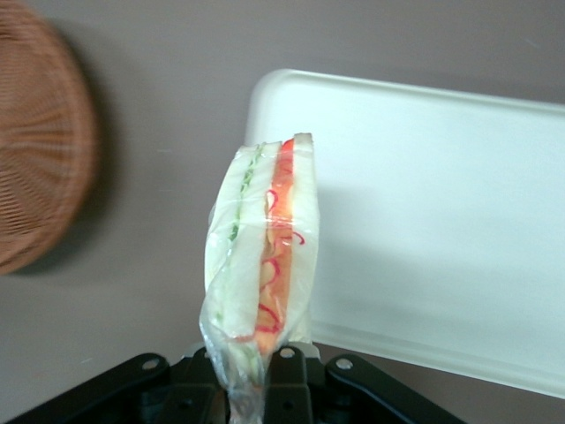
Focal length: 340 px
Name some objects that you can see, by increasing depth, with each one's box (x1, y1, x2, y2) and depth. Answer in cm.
- white tray: [246, 70, 565, 398], 33.1 cm
- brown wicker basket: [0, 0, 94, 275], 36.7 cm

